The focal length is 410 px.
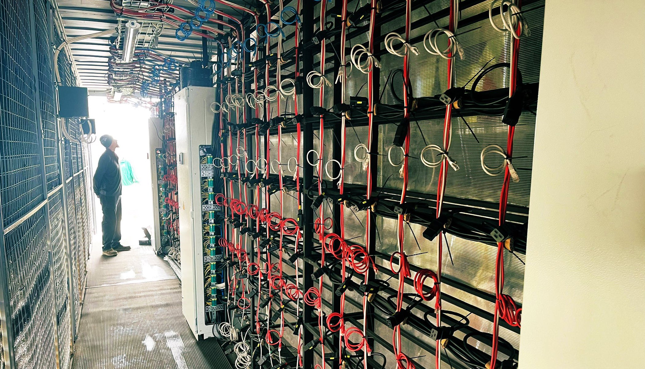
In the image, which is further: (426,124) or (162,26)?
(162,26)

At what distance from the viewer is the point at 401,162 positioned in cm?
185

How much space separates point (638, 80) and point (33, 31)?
3.02 metres

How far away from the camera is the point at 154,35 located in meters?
3.89

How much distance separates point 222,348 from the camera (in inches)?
154

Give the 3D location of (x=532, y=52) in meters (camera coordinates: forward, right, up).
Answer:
(1.29, 0.66, 0.42)

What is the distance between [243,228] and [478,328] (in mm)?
2212

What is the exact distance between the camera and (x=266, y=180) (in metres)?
2.88

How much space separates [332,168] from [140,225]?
29.1 ft

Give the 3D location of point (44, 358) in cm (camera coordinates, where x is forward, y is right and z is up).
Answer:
(234, -159, -99)

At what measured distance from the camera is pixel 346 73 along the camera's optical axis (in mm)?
2164

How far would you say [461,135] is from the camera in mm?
1551

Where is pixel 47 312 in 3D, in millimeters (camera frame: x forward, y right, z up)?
(2490, -1678, -780)

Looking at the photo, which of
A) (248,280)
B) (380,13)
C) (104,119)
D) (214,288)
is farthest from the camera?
(104,119)

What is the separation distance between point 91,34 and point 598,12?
4.01 m

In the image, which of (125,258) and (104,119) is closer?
(125,258)

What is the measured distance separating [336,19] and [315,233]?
4.20 ft

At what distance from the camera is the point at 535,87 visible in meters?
1.08

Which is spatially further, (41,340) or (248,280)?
(248,280)

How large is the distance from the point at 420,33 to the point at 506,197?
888 millimetres

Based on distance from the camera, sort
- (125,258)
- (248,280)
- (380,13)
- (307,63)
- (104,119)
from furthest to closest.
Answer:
(104,119), (125,258), (248,280), (307,63), (380,13)

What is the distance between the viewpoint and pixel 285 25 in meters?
2.84

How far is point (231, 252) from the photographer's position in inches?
151
